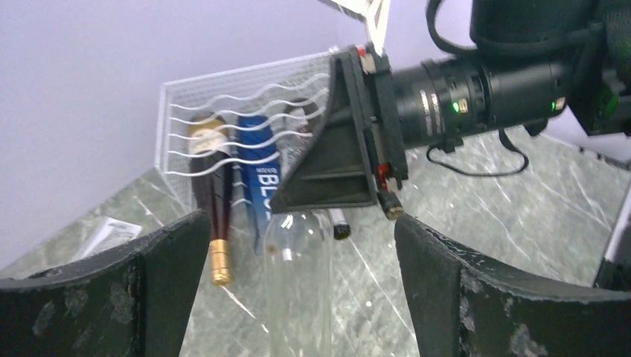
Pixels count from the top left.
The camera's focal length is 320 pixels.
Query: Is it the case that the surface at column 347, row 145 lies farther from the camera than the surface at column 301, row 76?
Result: No.
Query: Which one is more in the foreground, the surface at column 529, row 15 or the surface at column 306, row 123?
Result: The surface at column 529, row 15.
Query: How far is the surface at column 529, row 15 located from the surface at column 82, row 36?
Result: 54.1 centimeters.
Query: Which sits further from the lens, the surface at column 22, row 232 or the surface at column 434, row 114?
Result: The surface at column 22, row 232.
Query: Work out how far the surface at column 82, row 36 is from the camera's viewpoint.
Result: 45.2 centimeters.
